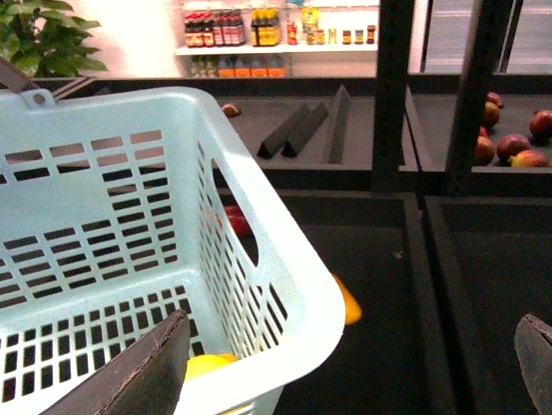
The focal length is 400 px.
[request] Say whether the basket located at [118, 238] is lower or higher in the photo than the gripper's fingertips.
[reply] In the photo, the basket located at [118, 238] appears higher than the gripper's fingertips.
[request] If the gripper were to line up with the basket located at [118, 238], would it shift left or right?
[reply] For the basket located at [118, 238], it's left.
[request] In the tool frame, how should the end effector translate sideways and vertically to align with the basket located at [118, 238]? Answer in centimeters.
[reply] It's 20.1cm to the left and 12.0cm down in the gripper's frame.
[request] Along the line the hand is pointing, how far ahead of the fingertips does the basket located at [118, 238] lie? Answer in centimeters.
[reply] Approximately 25.0cm.
